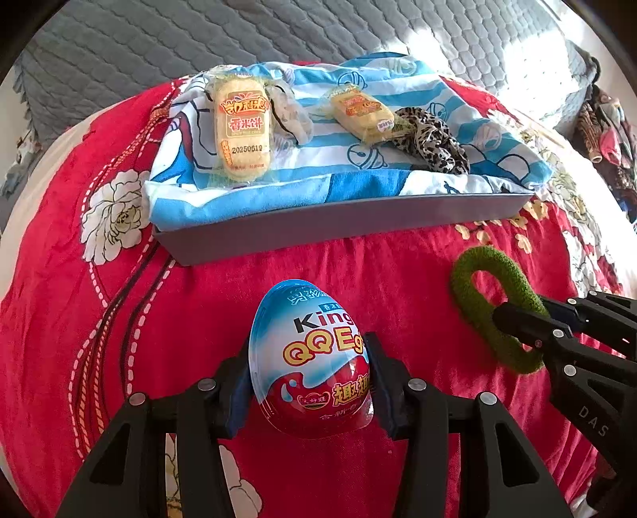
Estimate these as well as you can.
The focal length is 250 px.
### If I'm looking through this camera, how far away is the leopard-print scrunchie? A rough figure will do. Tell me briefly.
Looking through the camera, the leopard-print scrunchie is about 16cm away.

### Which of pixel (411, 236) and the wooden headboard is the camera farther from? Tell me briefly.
I can't tell, because I don't see any wooden headboard.

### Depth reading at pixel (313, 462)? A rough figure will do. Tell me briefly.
Along the camera's viewing axis, pixel (313, 462) is 10cm out.

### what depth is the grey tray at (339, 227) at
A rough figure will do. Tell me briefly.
The grey tray at (339, 227) lies at roughly 15cm from the camera.

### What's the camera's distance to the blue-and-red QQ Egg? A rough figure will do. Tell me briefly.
The blue-and-red QQ Egg appears at a camera distance of 8cm.

